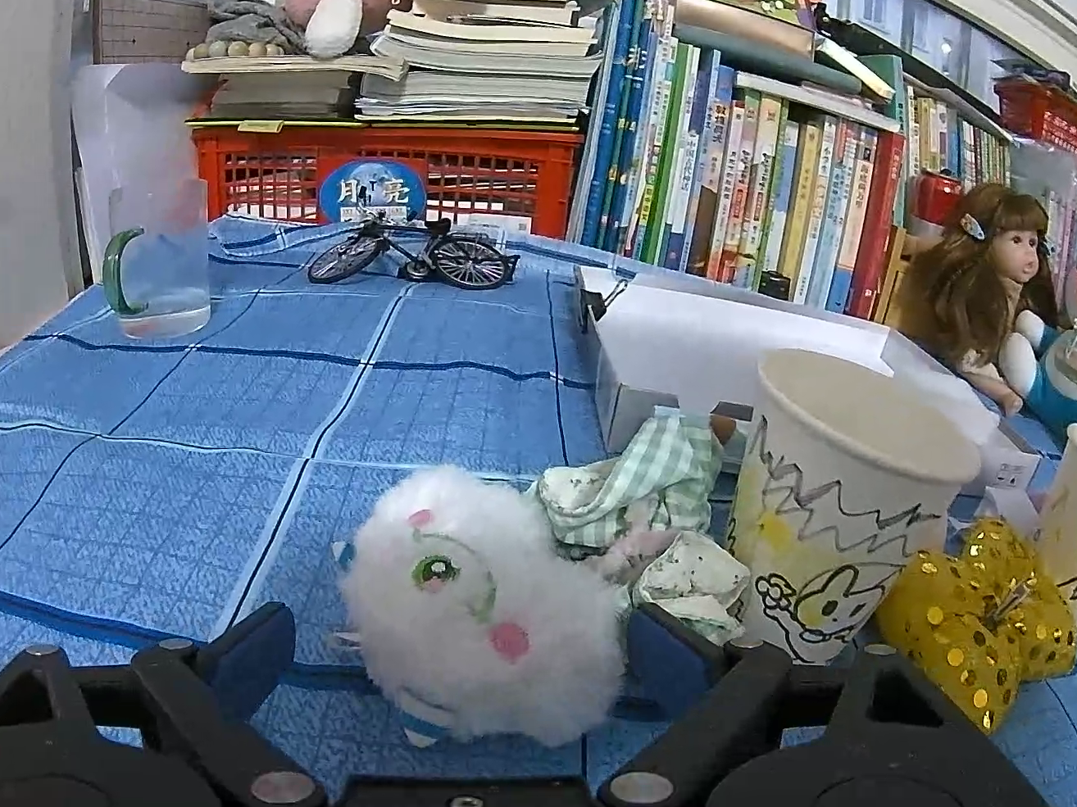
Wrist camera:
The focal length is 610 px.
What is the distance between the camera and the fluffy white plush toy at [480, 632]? It's 14.0 centimetres away.
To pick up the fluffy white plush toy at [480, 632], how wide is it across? I'd say 7.0 centimetres.
